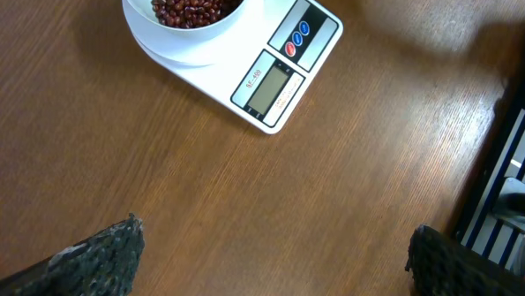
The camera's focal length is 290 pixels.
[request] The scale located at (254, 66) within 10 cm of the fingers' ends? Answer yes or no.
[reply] No.
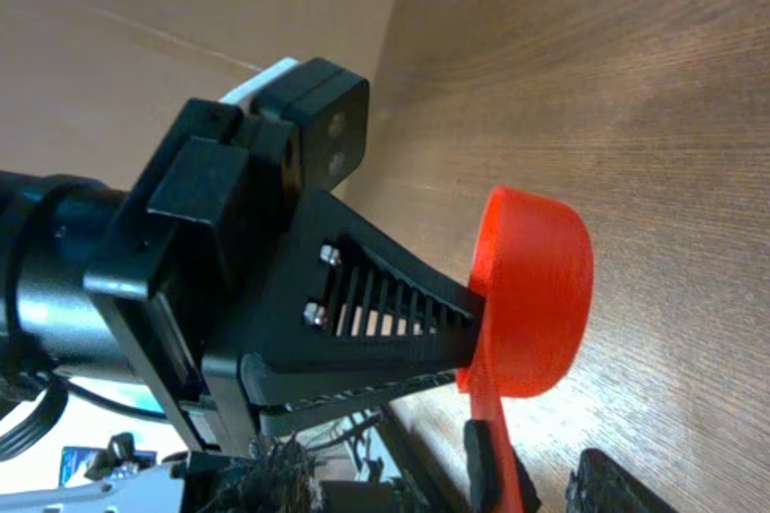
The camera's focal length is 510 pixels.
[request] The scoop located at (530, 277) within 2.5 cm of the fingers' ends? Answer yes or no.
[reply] No.
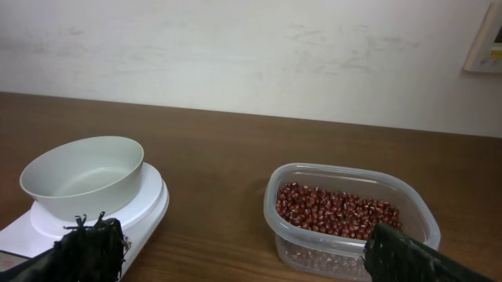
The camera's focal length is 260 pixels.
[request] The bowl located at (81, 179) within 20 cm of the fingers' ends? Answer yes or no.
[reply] No.
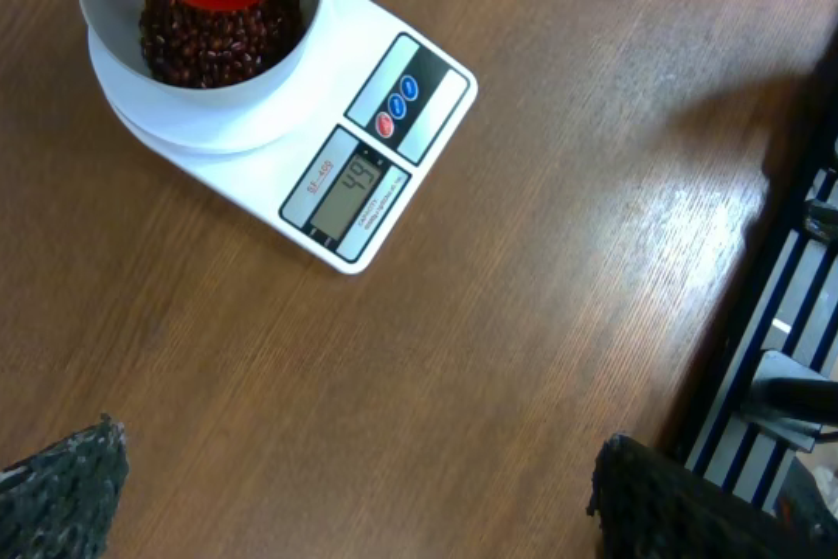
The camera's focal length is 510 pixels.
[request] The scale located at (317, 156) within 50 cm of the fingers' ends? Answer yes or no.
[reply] Yes.
